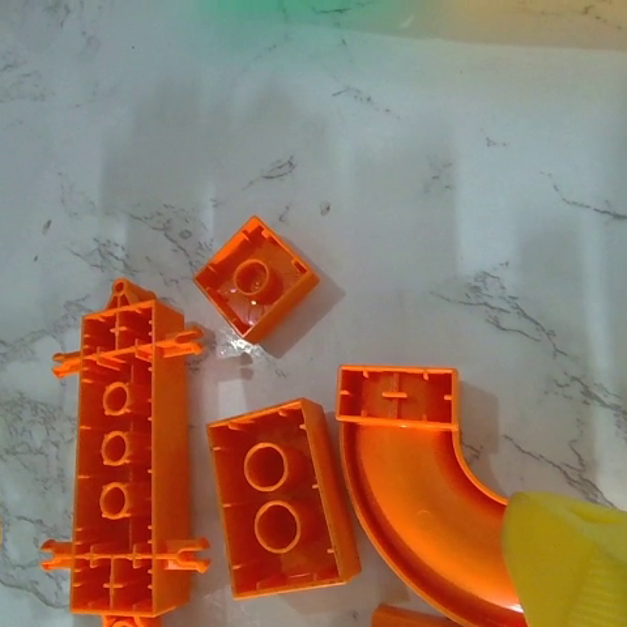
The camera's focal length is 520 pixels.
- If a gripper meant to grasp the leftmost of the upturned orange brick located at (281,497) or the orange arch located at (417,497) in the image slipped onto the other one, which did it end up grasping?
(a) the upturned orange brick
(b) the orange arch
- (b)
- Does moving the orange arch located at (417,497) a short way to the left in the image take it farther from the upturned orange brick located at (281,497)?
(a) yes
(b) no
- (b)
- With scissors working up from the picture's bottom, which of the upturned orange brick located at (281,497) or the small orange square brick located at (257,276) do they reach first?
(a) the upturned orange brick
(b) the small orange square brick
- (a)
